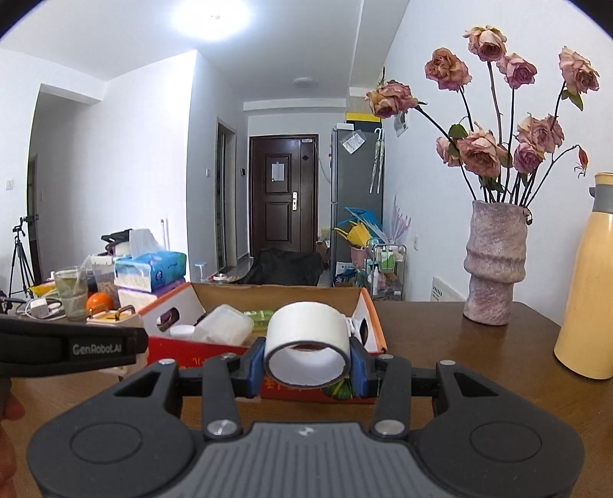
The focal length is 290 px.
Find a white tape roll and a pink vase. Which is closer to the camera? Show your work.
White tape roll: at (307, 353), depth ≈ 14.5 cm
Pink vase: at (494, 260), depth ≈ 44.2 cm
Compare the depths: 14.5 < 44.2
Answer: white tape roll
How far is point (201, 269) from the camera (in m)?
2.94
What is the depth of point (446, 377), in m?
0.08
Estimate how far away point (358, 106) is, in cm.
320.8
